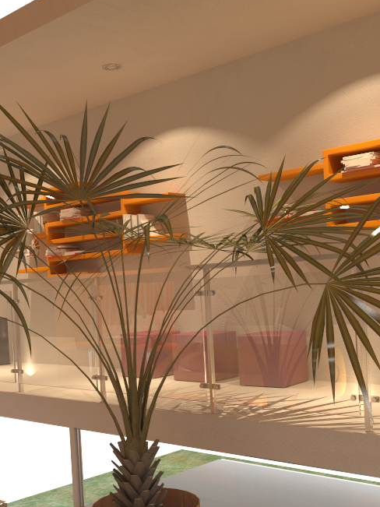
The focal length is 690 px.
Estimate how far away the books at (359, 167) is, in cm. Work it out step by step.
Opposite edges: (343, 169), (379, 165)
True size ~ 24.8 cm
Size in pixels = sqrt((379 - 343)**2 + (169 - 165)**2) = 36 px
Depth = focal length * true size / size in pixels = 690 * 24.8 / 36 = 475.3 cm
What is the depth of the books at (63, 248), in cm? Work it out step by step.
Opposite edges: (49, 248), (77, 247)
True size ~ 29.0 cm
Size in pixels = sqrt((77 - 49)**2 + (248 - 247)**2) = 28 px
Depth = focal length * true size / size in pixels = 690 * 29.0 / 28 = 714.6 cm
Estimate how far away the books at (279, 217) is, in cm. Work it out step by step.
Opposite edges: (268, 218), (293, 214)
True size ~ 19.1 cm
Size in pixels = sqrt((293 - 268)**2 + (218 - 214)**2) = 25 px
Depth = focal length * true size / size in pixels = 690 * 19.1 / 25 = 527.2 cm
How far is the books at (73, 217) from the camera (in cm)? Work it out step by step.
Opposite edges: (60, 216), (86, 216)
True size ~ 26.1 cm
Size in pixels = 86 - 60 = 26 px
Depth = focal length * true size / size in pixels = 690 * 26.1 / 26 = 692.7 cm
